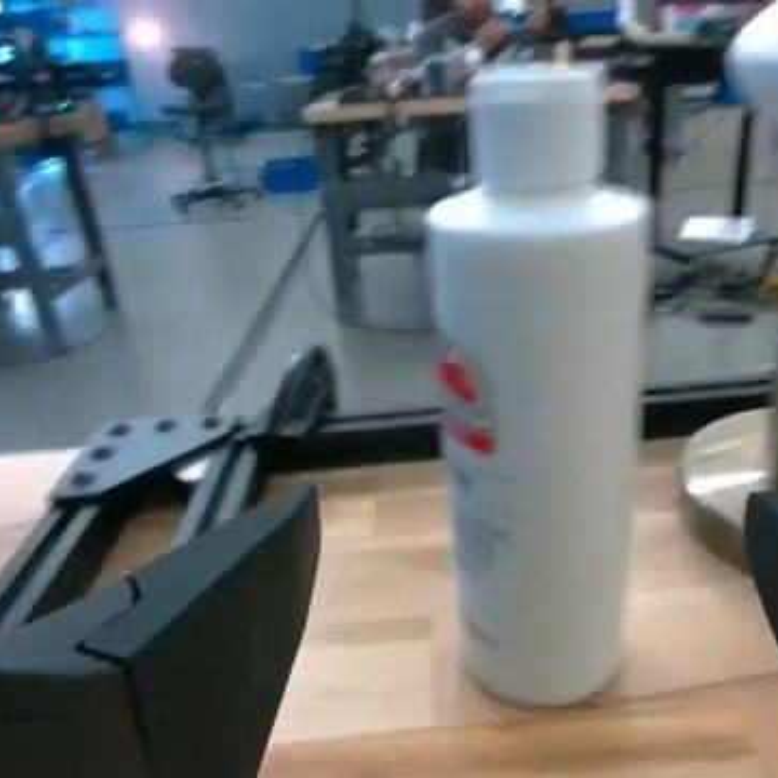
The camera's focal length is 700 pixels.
What's the white bottle located at 539,238's width, in inches? Answer: 1.8 inches
How much distance separates the camera from the white bottle located at 539,238, in inches? Answer: 5.4 inches
